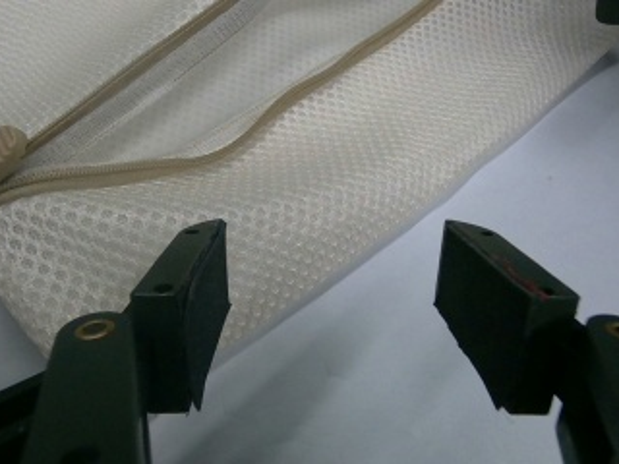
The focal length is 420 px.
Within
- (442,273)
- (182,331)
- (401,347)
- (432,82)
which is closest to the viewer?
(182,331)

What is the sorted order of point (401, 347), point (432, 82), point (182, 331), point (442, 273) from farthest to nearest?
point (432, 82)
point (401, 347)
point (442, 273)
point (182, 331)

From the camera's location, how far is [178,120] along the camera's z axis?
5.88 inches

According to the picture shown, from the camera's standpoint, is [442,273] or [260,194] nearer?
[442,273]

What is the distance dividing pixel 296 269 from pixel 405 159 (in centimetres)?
6.6

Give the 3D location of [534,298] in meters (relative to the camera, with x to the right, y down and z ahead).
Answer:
(0.036, 0.011, 0.068)

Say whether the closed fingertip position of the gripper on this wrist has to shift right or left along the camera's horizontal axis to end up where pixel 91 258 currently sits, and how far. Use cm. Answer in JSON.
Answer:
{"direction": "left", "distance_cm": 5.6}

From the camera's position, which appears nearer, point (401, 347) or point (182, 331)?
point (182, 331)

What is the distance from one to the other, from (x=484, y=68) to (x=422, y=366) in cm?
14.1

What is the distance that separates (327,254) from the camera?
13.9 cm

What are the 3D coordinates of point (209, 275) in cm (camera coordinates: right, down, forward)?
(-1.9, 0.8, 7.9)

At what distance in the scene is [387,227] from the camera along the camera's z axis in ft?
0.501

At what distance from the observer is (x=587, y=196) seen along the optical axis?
182 mm

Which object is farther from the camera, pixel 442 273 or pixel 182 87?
pixel 182 87

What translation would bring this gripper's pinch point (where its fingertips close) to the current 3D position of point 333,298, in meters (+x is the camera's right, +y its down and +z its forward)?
(0.002, 0.014, 0.024)

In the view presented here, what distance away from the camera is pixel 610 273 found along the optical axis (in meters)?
0.166

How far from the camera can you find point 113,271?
0.096 metres

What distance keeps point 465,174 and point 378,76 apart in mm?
56

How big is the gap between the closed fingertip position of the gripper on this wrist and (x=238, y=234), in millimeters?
26

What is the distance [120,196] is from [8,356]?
52mm

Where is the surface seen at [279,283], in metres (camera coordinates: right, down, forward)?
(-0.009, 0.016, 0.130)

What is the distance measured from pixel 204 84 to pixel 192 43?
0.57 inches

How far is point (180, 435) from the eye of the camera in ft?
0.362

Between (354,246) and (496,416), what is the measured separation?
69mm

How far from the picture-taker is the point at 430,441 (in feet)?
0.408

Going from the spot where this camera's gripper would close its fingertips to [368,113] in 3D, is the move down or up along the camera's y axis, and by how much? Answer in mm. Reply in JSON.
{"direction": "up", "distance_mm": 56}

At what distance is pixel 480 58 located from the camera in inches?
7.80
